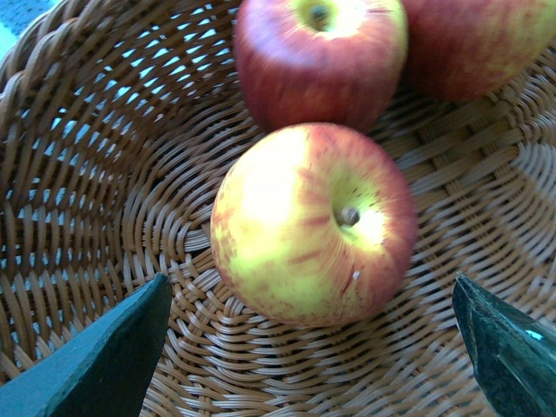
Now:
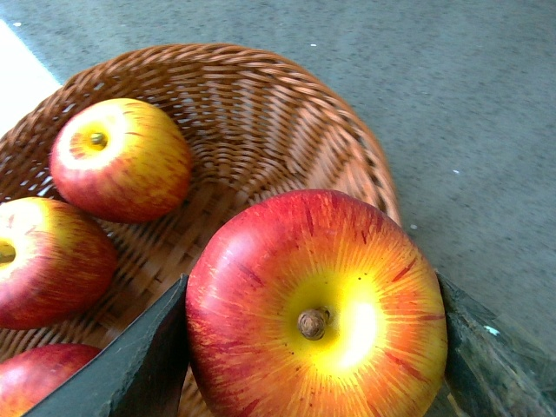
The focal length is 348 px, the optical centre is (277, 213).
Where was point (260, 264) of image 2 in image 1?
moved
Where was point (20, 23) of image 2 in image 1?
out of view
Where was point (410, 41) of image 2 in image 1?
out of view
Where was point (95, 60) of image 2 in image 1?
out of view
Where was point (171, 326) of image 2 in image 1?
on the gripper
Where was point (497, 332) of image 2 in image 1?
on the gripper
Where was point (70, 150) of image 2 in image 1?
out of view
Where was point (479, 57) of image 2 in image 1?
out of view
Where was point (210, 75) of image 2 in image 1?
out of view
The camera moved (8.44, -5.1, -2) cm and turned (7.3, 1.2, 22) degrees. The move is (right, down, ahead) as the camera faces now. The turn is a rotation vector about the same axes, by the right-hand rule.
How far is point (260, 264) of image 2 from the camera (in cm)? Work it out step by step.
In image 1: it moved, so can't triangulate
Estimated depth ≈ 7.7 cm
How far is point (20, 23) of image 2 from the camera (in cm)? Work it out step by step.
In image 1: out of view, so can't triangulate
Estimated depth ≈ 31.8 cm
